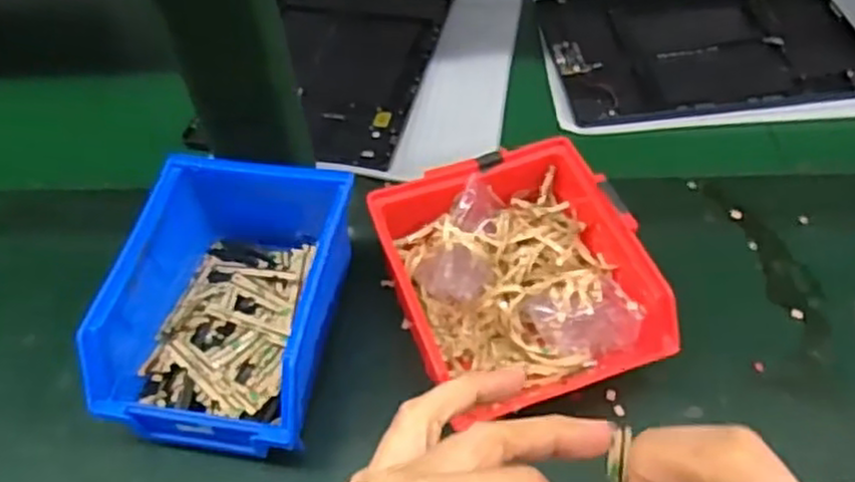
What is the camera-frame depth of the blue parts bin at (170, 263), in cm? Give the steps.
Edges: (244, 162), (170, 443)
Physical size parallel to the image plane ≈ 15.8 cm
Apparent size = √((244 − 170)² + (443 − 162)²) = 291 px
Focal length ≈ 730 px
Depth = focal length × physical size / apparent size = 730 × 15.8 / 291 = 39.6 cm
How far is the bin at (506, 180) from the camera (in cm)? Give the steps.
Edges: (400, 306), (637, 221)
Physical size parallel to the image plane ≈ 13.6 cm
Apparent size = √((637 − 400)² + (306 − 221)²) = 252 px
Depth = focal length × physical size / apparent size = 730 × 13.6 / 252 = 39.4 cm
